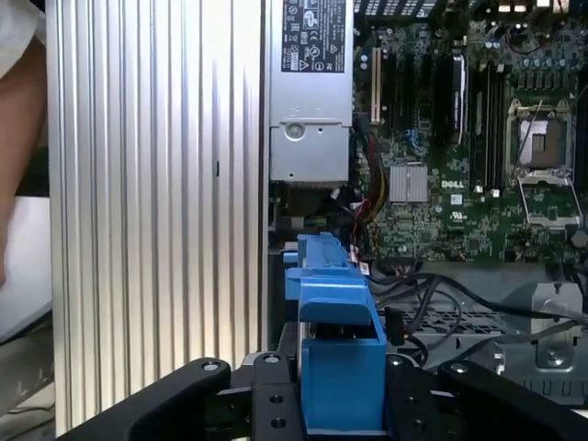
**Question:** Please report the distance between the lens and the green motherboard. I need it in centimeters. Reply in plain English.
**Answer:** Seen from the camera, the green motherboard lies at a depth of 41.9 cm.

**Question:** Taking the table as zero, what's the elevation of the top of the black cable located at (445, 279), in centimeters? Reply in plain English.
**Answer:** The top of the black cable located at (445, 279) is 10.6 cm above the table.

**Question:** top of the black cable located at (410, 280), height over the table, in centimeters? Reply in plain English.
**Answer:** The top of the black cable located at (410, 280) is 2.0 cm above the table.

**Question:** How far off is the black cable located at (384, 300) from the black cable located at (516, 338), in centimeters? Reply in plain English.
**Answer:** Going straight from the black cable located at (516, 338) to the black cable located at (384, 300) covers 15.3 cm.

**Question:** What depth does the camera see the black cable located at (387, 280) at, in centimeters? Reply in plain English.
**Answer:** By my estimate, the black cable located at (387, 280) is 43.0 cm from the camera.

